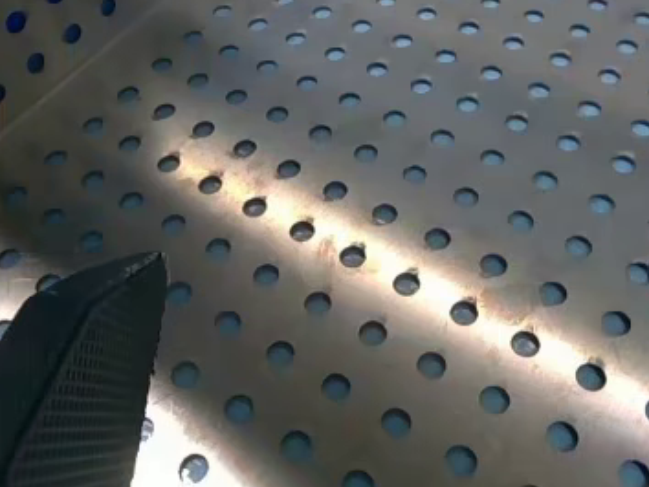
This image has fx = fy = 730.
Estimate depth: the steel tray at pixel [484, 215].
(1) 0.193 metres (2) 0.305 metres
1
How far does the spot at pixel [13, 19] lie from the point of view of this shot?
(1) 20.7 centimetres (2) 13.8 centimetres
1
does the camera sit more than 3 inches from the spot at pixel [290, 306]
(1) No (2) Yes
2
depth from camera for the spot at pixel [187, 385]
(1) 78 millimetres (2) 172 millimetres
2
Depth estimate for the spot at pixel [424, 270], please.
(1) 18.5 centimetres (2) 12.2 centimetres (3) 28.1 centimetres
1
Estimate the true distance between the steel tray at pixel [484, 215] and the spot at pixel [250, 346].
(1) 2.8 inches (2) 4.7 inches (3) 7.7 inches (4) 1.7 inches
1
